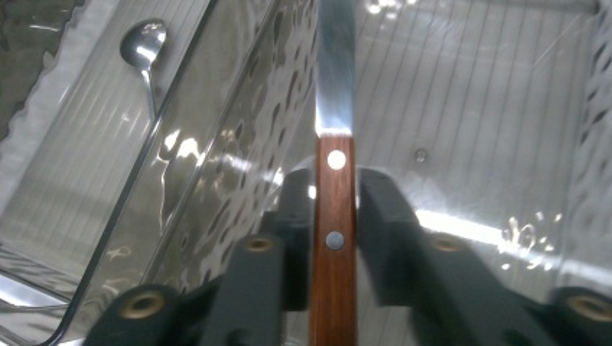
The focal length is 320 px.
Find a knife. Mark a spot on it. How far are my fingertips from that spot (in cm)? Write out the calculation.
Where the fingertips would meet: at (330, 191), depth ~ 11.2 cm
Knife: at (334, 188), depth ~ 8.5 cm
Ahead = object depth - fingertip depth = 8.5 - 11.2 = -2.7 cm
Right of the fingertips ~ -0.1 cm
Down from the fingertips ~ -0.2 cm
Total distance = sqrt(ahead**2 + right**2 + down**2) = sqrt((-2.7)**2 + (-0.1)**2 + (-0.2)**2) = 2.7 cm
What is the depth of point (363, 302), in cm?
15.6
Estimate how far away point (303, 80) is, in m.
0.18
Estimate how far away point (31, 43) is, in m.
0.25
